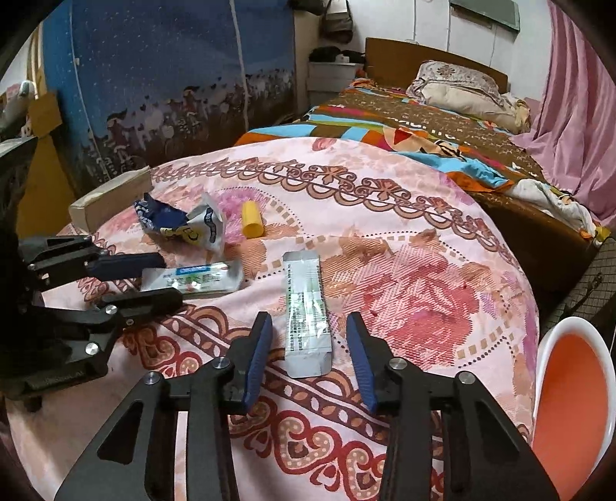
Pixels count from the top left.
Q1. Is the separation between the point at column 392, row 330 and the camera under 4.7 cm? Answer yes or no.
A1. No

Q2. Roughly how much farther back than the point at column 300, row 155 is the point at column 434, row 112, in cm?
A2. Roughly 84.0 cm

Q3. How far is the point at column 400, row 323 from me, looking through this camera, in cm?
A3. Roughly 11.9 cm

Q4. the depth at the point at column 136, row 176, in cm?
A4. Roughly 25.6 cm

Q5. Camera distance of the point at column 449, row 313, in cm?
A5. Roughly 11.5 cm

Q6. So how far away from us is the point at column 384, row 200 in this picture, in cm?
A6. Roughly 17.7 cm

